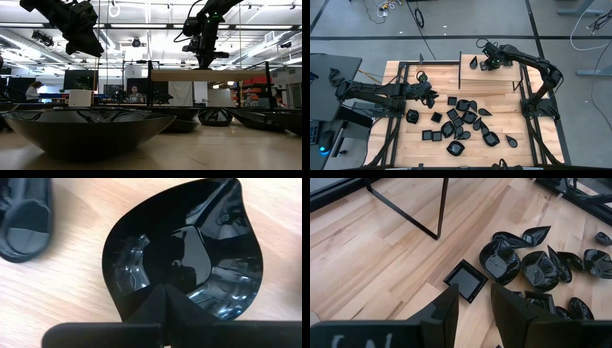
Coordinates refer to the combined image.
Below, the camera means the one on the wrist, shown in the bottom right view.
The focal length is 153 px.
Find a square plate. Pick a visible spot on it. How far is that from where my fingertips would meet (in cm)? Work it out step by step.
Where the fingertips would meet: pixel (476, 291), depth ≈ 11.0 cm
Square plate: pixel (465, 280), depth ≈ 28.4 cm
Forward = object depth - fingertip depth = 28.4 - 11.0 = 17.4 cm
Right of the fingertips ≈ -0.3 cm
Down from the fingertips ≈ 1.0 cm
Total distance = √(forward² + right² + down²) = √(17.4² + (-0.3)² + 1.0²) = 17.4 cm
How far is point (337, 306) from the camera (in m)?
0.22
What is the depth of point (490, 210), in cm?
40.7
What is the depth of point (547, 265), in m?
0.33
